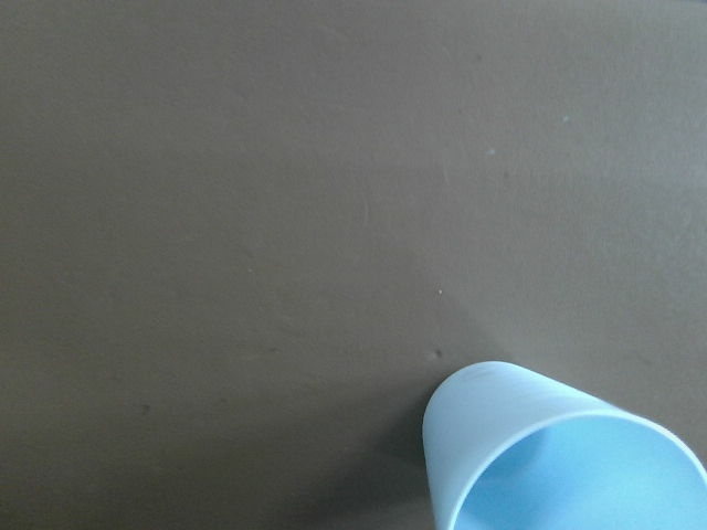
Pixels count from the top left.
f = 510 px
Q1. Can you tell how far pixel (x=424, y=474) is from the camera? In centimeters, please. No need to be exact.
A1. roughly 22 cm

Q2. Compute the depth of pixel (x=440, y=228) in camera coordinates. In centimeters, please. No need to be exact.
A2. roughly 21 cm

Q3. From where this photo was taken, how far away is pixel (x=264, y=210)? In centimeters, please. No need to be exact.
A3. roughly 20 cm

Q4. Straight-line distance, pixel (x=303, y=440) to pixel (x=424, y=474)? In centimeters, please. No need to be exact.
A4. roughly 5 cm

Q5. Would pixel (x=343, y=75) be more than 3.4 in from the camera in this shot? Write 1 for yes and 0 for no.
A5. 1

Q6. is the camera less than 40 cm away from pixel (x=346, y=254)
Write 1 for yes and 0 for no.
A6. 1

